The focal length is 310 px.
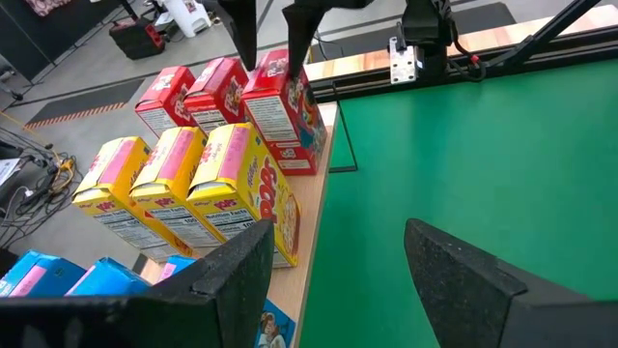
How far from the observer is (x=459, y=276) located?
0.074m

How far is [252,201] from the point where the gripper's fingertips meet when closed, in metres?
0.139

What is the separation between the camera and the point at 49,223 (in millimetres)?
2166

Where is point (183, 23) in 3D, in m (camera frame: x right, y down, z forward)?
(-1.438, -1.723, 3.491)

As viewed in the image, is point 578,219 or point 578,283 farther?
point 578,219

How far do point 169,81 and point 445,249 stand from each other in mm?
361

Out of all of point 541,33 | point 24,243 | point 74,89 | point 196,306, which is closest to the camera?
point 196,306

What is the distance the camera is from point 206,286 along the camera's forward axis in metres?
0.061

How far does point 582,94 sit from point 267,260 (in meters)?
0.641

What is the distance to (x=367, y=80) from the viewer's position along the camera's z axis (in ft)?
2.283

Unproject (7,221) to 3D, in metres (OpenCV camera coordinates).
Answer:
(-2.273, 0.335, 2.312)

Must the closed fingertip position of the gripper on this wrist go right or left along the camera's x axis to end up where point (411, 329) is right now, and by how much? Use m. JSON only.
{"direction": "right", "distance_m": 0.108}

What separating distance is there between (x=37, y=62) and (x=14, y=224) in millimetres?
3158

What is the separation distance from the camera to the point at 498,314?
61 millimetres

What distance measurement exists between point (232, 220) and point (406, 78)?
1.728 ft

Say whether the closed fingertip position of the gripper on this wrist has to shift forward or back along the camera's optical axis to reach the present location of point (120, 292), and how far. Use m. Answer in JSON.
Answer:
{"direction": "forward", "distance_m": 0.076}

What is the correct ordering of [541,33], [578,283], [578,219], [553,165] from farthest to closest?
[541,33], [553,165], [578,219], [578,283]

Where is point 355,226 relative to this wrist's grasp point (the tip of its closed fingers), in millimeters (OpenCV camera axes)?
(57, 57, 371)

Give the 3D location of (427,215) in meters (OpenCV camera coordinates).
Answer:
(0.169, 0.056, 0.457)

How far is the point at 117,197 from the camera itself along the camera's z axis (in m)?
0.262

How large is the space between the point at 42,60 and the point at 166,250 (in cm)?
561.1

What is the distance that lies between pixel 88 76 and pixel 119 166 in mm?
4591

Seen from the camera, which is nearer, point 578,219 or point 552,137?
point 578,219

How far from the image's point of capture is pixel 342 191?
53.0cm

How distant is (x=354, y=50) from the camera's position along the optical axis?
95.88 inches

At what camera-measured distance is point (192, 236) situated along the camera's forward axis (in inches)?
11.33

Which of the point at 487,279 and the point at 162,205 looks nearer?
the point at 487,279
